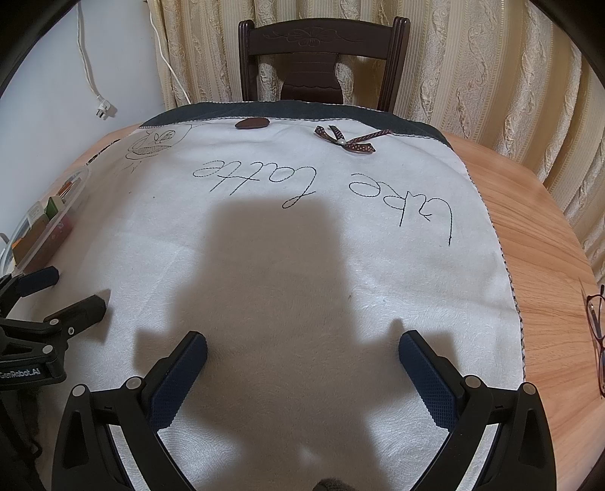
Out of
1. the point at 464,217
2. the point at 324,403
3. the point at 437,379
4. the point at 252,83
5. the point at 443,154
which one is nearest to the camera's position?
the point at 437,379

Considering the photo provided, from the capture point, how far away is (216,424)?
0.280 ft

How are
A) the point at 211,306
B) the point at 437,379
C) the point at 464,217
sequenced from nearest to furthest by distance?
the point at 437,379 < the point at 211,306 < the point at 464,217

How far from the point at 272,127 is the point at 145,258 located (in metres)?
0.22

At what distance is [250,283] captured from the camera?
133mm

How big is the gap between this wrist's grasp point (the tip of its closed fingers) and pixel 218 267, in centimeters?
6.6

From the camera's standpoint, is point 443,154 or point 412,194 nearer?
point 412,194

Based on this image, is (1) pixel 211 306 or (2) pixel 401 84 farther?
(2) pixel 401 84

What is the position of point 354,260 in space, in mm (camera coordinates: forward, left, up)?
(141, -31, 3)

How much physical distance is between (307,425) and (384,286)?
3.41 inches

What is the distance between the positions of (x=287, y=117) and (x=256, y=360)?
0.32 m

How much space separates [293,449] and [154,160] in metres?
0.34

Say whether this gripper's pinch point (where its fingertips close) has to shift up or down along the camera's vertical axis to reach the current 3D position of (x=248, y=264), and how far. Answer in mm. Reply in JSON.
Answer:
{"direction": "up", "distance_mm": 37}

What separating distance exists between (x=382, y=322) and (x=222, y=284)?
0.09 meters

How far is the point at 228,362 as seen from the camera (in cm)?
10.5

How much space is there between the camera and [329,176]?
0.637 ft

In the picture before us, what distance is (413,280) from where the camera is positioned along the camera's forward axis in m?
0.13

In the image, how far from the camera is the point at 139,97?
0.50 meters

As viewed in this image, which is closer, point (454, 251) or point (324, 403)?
point (324, 403)

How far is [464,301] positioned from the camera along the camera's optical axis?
0.400 ft

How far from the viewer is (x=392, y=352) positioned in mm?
107

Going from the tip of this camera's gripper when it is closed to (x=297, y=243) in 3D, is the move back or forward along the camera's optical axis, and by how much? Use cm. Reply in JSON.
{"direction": "forward", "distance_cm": 2.1}

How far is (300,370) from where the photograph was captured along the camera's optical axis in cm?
10.4

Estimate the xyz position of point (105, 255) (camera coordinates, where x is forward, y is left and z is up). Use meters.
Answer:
(0.147, 0.172, 0.009)

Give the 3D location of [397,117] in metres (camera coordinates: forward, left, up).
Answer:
(0.300, -0.151, 0.239)

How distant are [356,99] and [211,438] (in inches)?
25.08

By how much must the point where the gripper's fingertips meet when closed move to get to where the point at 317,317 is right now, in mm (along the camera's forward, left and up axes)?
(-9, -5, 9)
